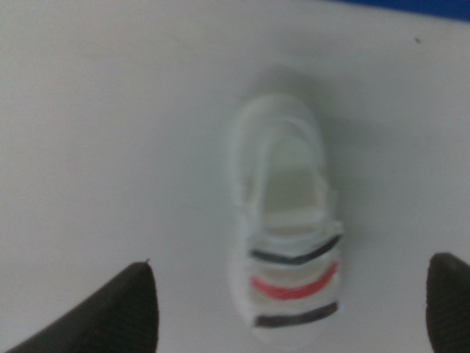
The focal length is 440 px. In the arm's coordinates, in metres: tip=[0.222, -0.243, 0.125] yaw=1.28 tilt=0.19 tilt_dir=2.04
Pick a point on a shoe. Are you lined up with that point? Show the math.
Shoe: at (283, 230)
Where the gripper would land: (261, 194)
Offset right in the picture ≈ 0.008 m
Offset up in the picture ≈ -0.017 m
Picture right, in the arm's axes = (cos(yaw), sin(yaw)) = (cos(1.28), sin(1.28)) = (0.287, 0.958)
Picture up, in the arm's axes = (-sin(yaw), cos(yaw)) = (-0.958, 0.287)
Move = offset right × picture right + offset up × picture up = 0.008 × (0.287, 0.958) + (-0.017) × (-0.958, 0.287) = (0.019, 0.003) m
New position = tip + move = (0.222, -0.243) + (0.019, 0.003) = (0.241, -0.240) m
Length of the move = √(0.019² + 0.003²) = 0.019 m
Lined up (within 0.02 m)? 0.019 < 0.02, so yes
